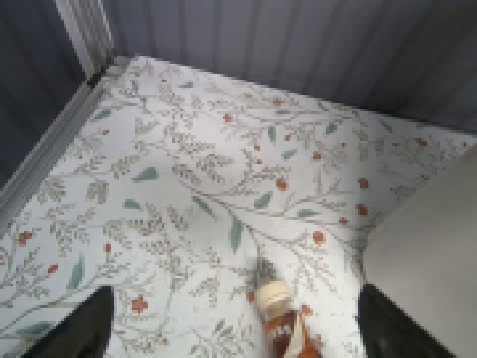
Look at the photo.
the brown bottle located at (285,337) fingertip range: 5.8 inches
